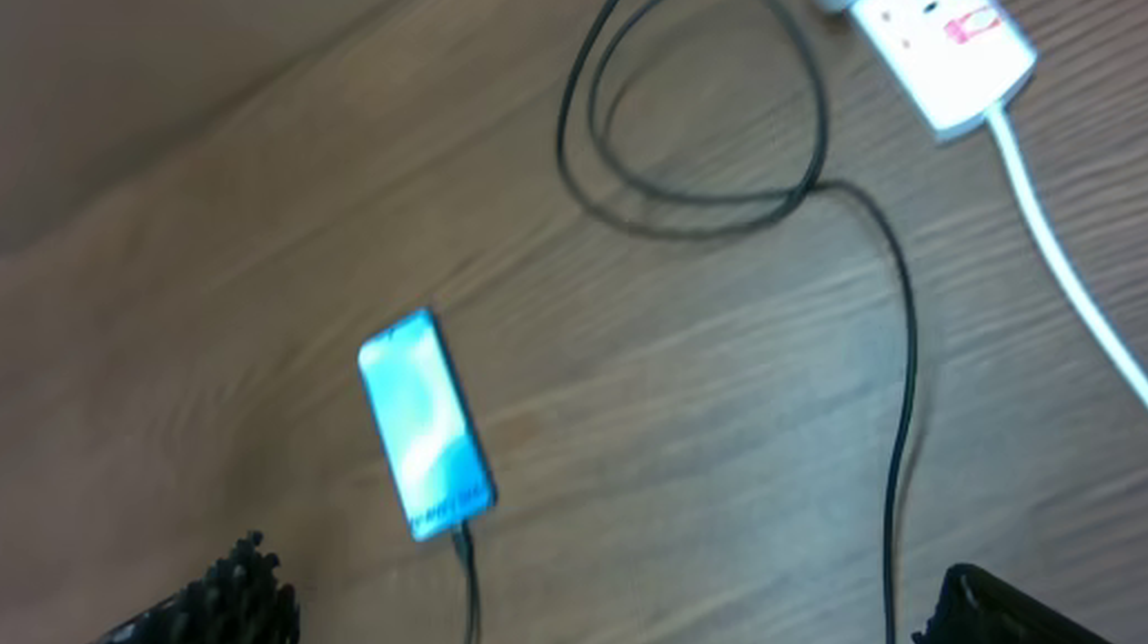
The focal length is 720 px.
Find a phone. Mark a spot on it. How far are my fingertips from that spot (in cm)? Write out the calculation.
Where the fingertips would meet: at (620, 598), depth ≈ 9.5 cm
Phone: at (403, 360), depth ≈ 54.8 cm
Ahead = object depth - fingertip depth = 54.8 - 9.5 = 45.3 cm
Right of the fingertips ≈ -16.6 cm
Down from the fingertips ≈ -1.4 cm
Total distance = sqrt(ahead^2 + right^2 + down^2) = sqrt(45.3^2 + (-16.6)^2 + (-1.4)^2) = 48.3 cm
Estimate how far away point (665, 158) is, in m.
0.50
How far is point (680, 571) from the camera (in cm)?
45.5
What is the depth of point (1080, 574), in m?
0.38
